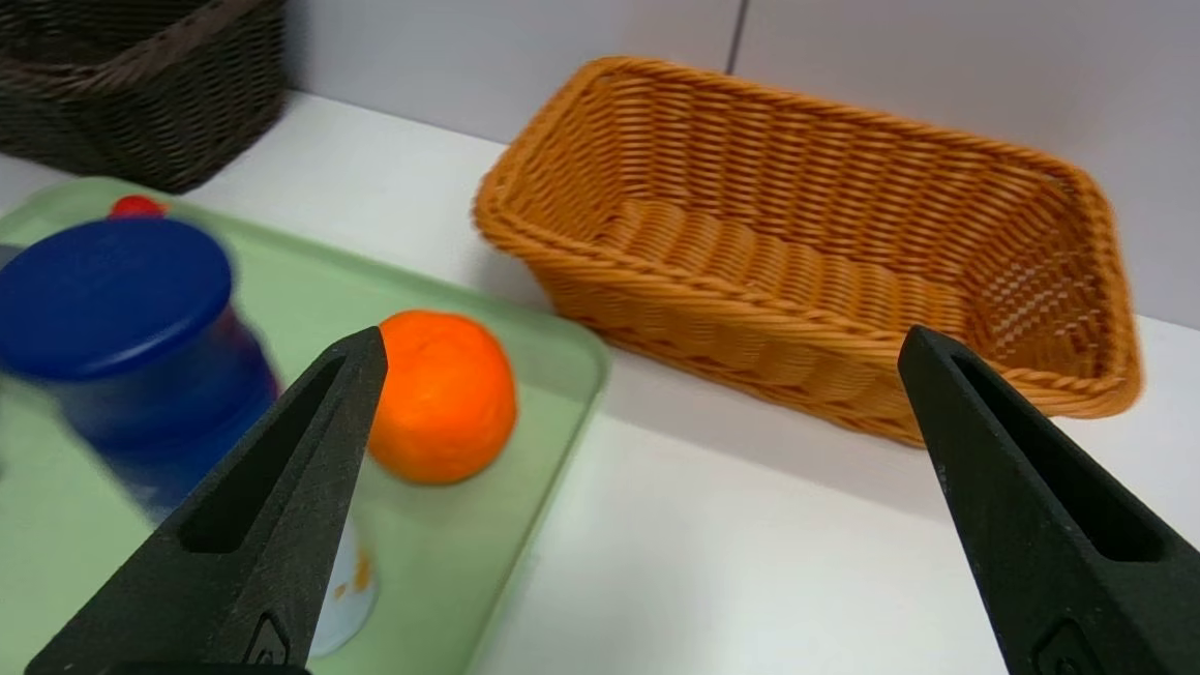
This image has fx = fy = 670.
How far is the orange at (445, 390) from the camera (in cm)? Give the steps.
Actual size ≈ 7.3 cm
Opposite edges: (437, 483), (453, 313)
Size in the image = sqrt((453 - 437)^2 + (483 - 313)^2) = 171 px
Distance from the camera = focal length * actual size / size in the image = 670 * 7.3 / 171 = 28.6 cm
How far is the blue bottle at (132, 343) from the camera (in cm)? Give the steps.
Actual size ≈ 4.6 cm
Opposite edges: (63, 414), (224, 251)
Size in the image = sqrt((224 - 63)^2 + (414 - 251)^2) = 229 px
Distance from the camera = focal length * actual size / size in the image = 670 * 4.6 / 229 = 13.5 cm
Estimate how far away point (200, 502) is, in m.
0.079
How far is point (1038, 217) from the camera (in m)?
0.367
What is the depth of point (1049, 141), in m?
0.369
